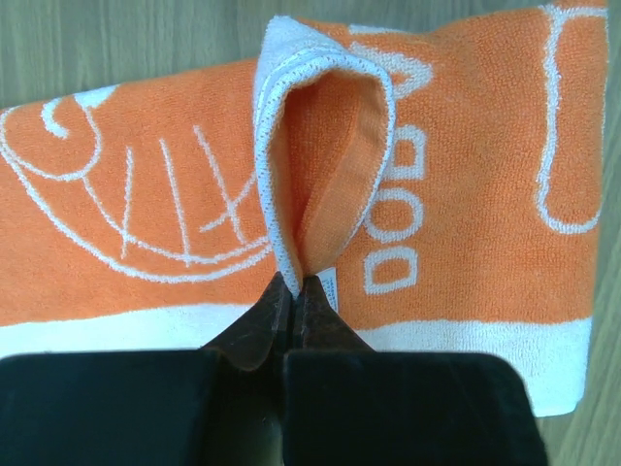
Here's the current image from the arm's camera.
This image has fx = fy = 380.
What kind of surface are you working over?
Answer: It is a greyish surface with a wood-like grain.
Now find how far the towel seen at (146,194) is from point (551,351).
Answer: 221mm.
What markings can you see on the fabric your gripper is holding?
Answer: It has white line drawings, including a curved, grin-like shape, and some white outlined lettering.
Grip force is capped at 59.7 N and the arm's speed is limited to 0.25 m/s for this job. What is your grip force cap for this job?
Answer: 59.7 N
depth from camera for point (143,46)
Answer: 199mm.
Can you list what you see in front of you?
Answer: An orange and white towel, a dark gripper and a wood-like surface.
